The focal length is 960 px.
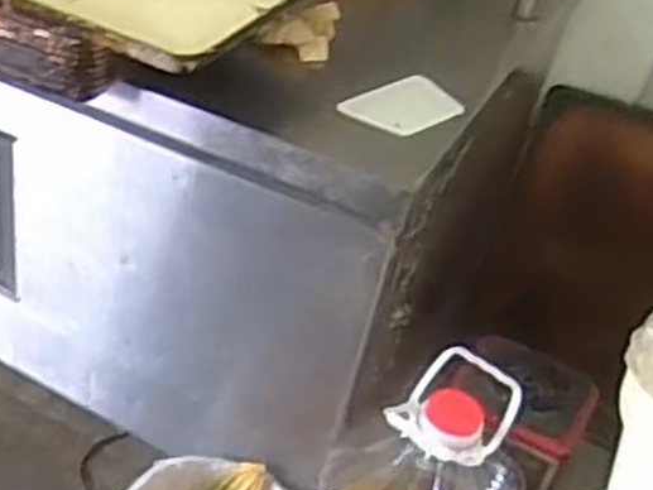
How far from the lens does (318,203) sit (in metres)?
1.195

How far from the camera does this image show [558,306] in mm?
1959

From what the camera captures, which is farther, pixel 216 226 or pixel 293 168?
pixel 216 226

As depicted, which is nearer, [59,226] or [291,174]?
[291,174]

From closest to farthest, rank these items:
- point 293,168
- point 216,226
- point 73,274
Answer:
point 293,168, point 216,226, point 73,274

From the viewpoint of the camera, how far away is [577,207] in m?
1.874

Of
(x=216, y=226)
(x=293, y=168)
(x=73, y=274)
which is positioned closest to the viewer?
(x=293, y=168)

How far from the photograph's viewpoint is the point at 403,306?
139.1 centimetres

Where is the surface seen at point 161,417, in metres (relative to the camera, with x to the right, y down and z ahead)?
(-0.269, 0.284, 1.562)

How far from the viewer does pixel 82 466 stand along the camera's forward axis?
5.684 feet

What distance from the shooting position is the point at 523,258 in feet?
6.384

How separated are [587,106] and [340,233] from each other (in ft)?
2.530

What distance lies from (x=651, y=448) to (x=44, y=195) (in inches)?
33.80

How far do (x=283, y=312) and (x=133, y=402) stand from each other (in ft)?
1.302

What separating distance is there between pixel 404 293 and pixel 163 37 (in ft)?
1.660

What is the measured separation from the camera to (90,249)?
1442 millimetres

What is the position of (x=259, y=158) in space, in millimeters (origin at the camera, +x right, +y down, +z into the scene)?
(-82, -104, 1181)

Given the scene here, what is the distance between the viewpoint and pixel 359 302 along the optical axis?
123.7 cm

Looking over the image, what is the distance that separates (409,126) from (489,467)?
18.74 inches

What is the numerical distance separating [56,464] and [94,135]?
0.703 meters

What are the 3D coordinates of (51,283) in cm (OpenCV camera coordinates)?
(-44.0, 6.2, 150.4)

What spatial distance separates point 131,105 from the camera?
1.247 m
